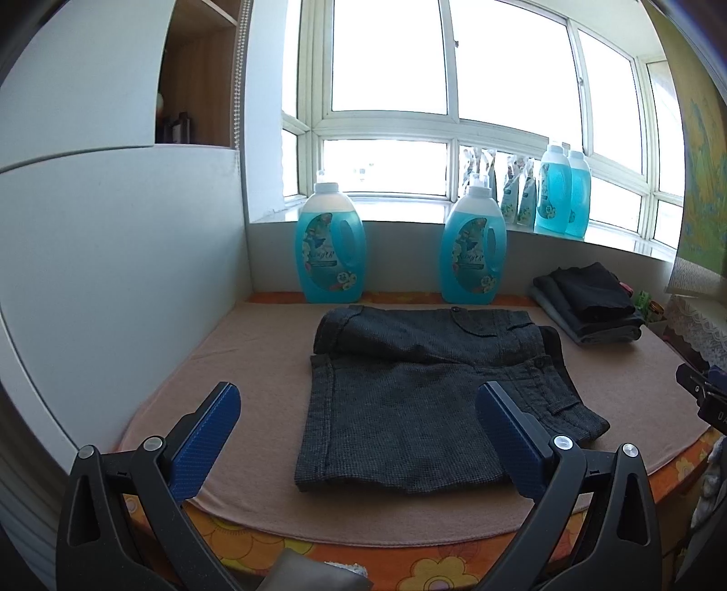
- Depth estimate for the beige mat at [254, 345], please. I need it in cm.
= 49.0
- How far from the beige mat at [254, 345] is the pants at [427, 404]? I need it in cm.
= 32.5
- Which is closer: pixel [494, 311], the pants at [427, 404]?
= pants at [427, 404]
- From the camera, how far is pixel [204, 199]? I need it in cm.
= 48.4
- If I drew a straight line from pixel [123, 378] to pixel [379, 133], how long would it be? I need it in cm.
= 139.5
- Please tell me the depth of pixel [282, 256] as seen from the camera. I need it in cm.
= 70.8
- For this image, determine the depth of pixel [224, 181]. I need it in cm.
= 55.0
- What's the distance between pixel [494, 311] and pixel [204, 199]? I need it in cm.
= 64.7
